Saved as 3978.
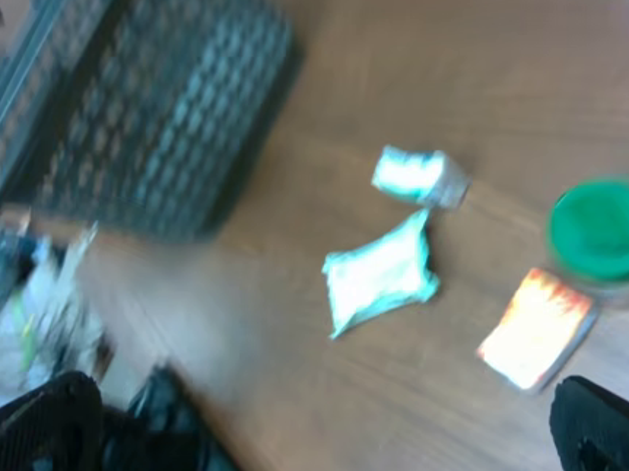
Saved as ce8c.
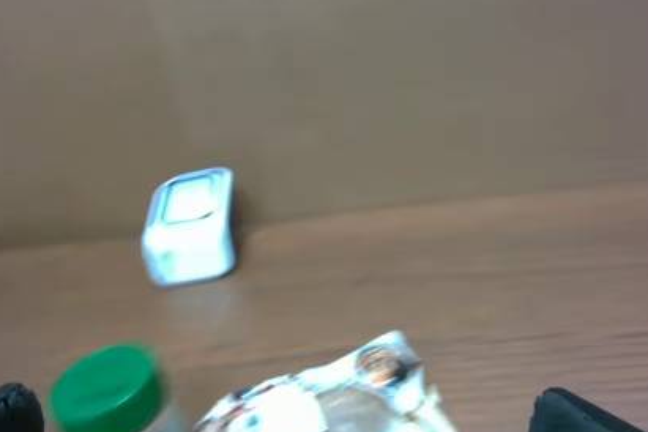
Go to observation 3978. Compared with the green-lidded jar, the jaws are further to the left in the image.
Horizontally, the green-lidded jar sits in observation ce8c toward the left.
